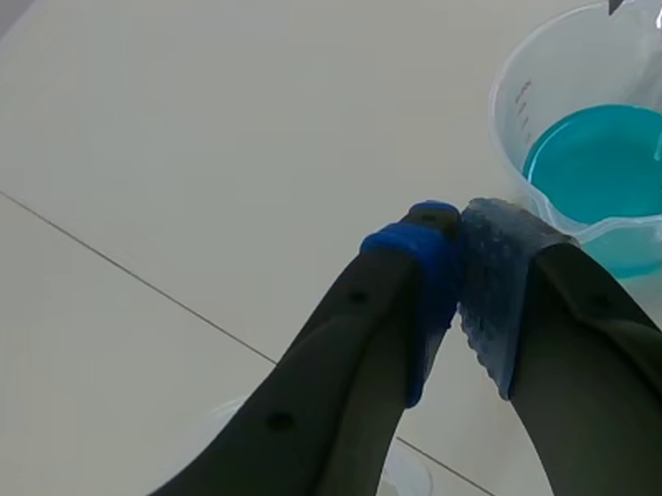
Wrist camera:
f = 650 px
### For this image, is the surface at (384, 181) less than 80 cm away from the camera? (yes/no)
Yes.

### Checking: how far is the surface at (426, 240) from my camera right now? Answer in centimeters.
9.4 cm.

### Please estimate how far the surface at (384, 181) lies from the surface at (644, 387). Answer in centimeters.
27.7 cm.

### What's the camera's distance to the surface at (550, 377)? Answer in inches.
3.2 in.

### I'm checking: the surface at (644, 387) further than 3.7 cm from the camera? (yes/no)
Yes.

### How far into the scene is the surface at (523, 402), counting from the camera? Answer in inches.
3.6 in.

